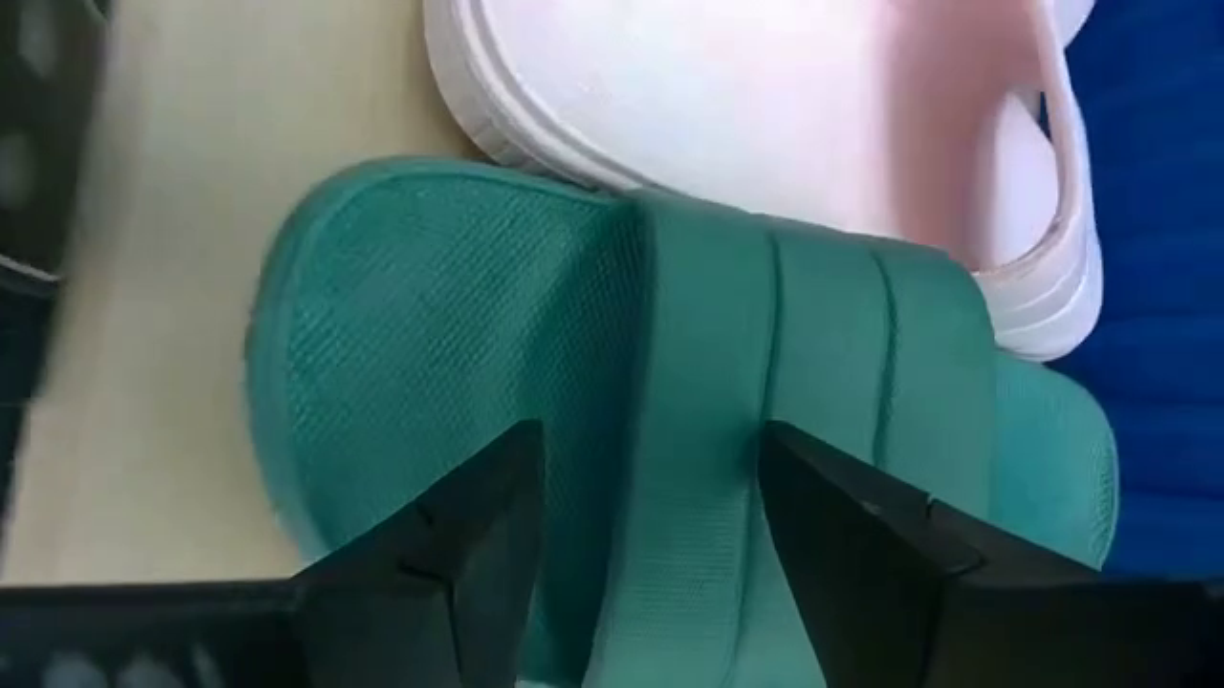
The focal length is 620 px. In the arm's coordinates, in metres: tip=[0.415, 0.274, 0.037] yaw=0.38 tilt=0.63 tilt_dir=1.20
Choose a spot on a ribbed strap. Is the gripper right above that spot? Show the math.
Ribbed strap: pixel (804, 344)
Spot straight below the gripper: (668, 449)
Offset right in the picture ≈ 0.020 m
Offset up in the picture ≈ 0.018 m
Picture right, in the arm's axes = (cos(yaw), sin(yaw)) = (cos(0.38), sin(0.38)) = (0.929, 0.371)
Picture up, in the arm's axes = (-sin(yaw), cos(yaw)) = (-0.371, 0.929)
Move = offset right · picture right + offset up · picture up = 0.020 · (0.929, 0.371) + 0.018 · (-0.371, 0.929) = (0.012, 0.024) m
New position = tip + move = (0.415, 0.274) + (0.012, 0.024) = (0.427, 0.298) m
Length of the move = √(0.012² + 0.024²) = 0.027 m
Lined up (within 0.02 m)? 0.027 ≥ 0.02, so no
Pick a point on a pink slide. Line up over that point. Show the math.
Pink slide: pixel (765, 115)
Spot straight below the gripper: (668, 449)
Offset right in the picture ≈ 0.045 m
Offset up in the picture ≈ 0.080 m
Picture right, in the arm's axes = (cos(yaw), sin(yaw)) = (cos(0.38), sin(0.38)) = (0.929, 0.371)
Picture up, in the arm's axes = (-sin(yaw), cos(yaw)) = (-0.371, 0.929)
Move = offset right · picture right + offset up · picture up = 0.045 · (0.929, 0.371) + 0.080 · (-0.371, 0.929) = (0.012, 0.091) m
New position = tip + move = (0.415, 0.274) + (0.012, 0.091) = (0.427, 0.365) m
Length of the move = √(0.012² + 0.091²) = 0.092 m
Lined up before moving (within 0.02 m)? 0.092 ≥ 0.02, so no
